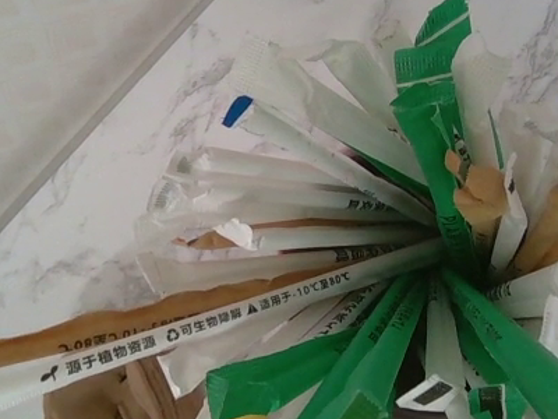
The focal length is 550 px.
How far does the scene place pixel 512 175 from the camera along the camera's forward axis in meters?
0.121

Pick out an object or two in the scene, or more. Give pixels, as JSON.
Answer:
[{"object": "green wrapper", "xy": [350, 384]}]

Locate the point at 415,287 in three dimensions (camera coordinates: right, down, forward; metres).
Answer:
(0.039, 0.022, 0.157)

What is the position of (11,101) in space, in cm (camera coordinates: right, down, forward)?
(-22.2, -8.9, 46.0)

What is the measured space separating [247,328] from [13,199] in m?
0.459

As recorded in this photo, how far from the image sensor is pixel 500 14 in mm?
332

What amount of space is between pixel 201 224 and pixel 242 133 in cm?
25.0

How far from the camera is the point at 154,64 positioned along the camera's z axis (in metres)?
0.473

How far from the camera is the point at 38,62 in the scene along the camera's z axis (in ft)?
1.442

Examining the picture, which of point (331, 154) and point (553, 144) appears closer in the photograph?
point (553, 144)

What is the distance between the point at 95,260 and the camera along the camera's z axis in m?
0.488

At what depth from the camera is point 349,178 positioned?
0.549 feet

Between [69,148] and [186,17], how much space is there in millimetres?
167

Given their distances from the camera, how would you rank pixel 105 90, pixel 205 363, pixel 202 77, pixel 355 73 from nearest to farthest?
pixel 355 73 → pixel 205 363 → pixel 202 77 → pixel 105 90

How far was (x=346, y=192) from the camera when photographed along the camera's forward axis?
0.180 metres

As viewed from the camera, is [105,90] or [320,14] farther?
[105,90]

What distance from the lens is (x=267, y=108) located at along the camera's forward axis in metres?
0.148

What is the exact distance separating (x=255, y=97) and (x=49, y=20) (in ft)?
1.093
